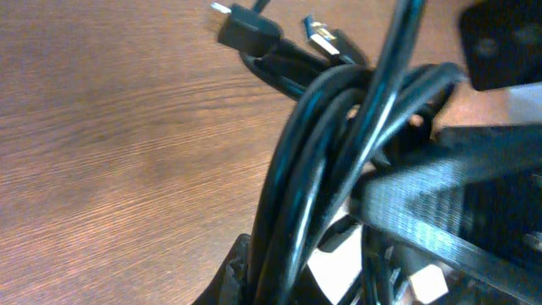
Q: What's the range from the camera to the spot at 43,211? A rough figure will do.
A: 0.21 meters.
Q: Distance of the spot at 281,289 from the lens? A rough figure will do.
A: 0.06 meters.
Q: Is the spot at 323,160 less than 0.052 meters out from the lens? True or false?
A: False.
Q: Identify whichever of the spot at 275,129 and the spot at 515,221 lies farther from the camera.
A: The spot at 275,129.
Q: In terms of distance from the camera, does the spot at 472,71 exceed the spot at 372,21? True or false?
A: False.
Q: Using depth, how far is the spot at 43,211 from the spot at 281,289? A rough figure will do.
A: 0.23 meters.
